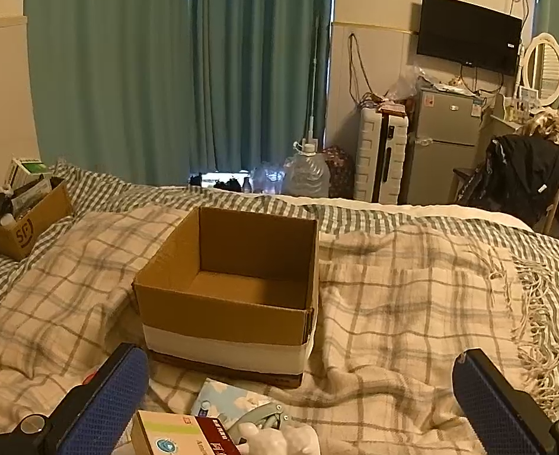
Find a smaller cardboard box. Give the pixel, then the depth in cm. Don't guess: give 'None' if it isn't shown. Answer: x=27, y=218, 66.0 cm
what depth is the small white figurine at
Don't guess: give 'None' if it isn't shown. Answer: 26.7 cm.
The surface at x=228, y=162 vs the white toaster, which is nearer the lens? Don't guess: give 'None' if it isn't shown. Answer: None
What's the camera's distance to the surface at x=217, y=415? Answer: 31.6 cm.
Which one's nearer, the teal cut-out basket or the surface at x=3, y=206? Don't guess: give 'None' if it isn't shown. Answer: None
